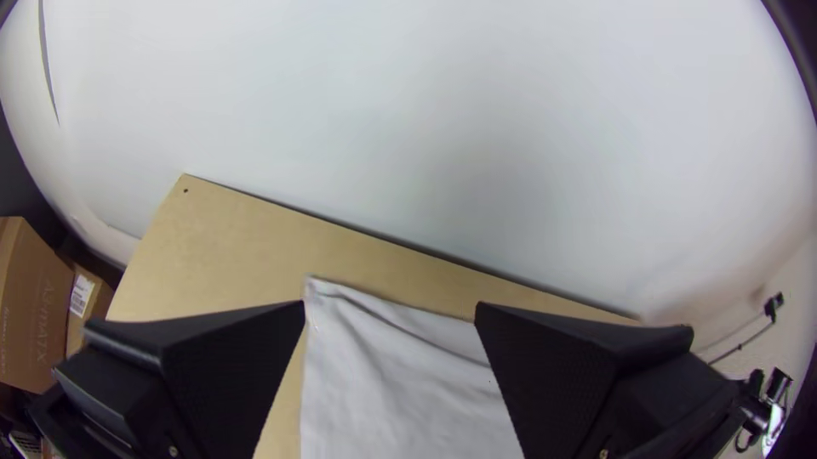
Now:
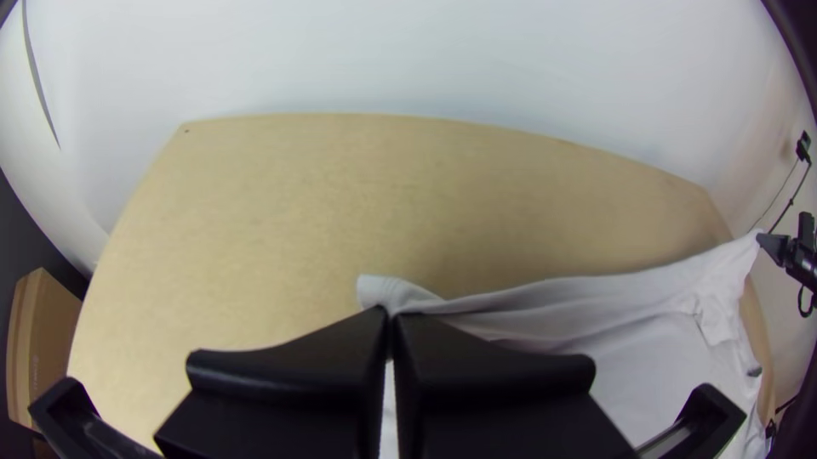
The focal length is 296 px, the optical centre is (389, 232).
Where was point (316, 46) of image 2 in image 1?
[326, 164]
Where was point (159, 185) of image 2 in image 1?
[158, 260]
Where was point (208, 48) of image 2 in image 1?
[218, 123]
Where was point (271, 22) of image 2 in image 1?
[287, 127]
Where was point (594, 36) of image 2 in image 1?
[596, 215]
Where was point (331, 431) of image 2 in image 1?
on the gripper
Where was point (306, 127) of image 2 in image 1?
[298, 237]
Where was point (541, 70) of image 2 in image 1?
[530, 232]
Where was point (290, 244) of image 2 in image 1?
hidden
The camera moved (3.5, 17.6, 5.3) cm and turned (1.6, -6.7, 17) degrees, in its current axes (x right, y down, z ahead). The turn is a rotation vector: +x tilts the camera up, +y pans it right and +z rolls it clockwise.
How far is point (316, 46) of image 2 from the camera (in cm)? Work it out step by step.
In image 1: (326, 164)
Lens distortion: too large to triangulate
Depth by eye ≈ 30.0 cm
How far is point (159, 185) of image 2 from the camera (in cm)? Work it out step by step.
In image 1: (158, 260)
Lens distortion: too large to triangulate
Depth by eye ≈ 25.9 cm
